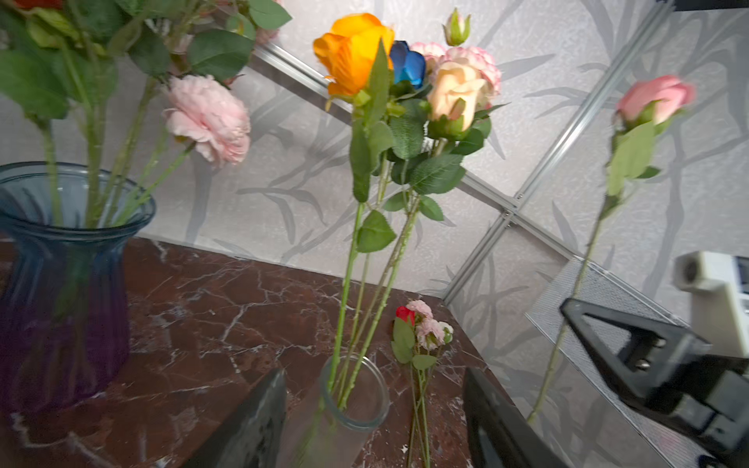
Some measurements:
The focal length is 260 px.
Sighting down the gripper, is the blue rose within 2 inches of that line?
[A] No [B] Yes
[A]

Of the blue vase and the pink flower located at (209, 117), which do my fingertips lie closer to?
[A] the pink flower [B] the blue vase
[A]

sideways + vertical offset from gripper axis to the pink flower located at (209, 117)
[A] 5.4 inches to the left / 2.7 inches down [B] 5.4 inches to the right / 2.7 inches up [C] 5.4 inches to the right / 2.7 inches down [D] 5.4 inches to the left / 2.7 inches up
[D]

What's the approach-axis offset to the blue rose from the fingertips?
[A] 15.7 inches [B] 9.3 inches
[B]

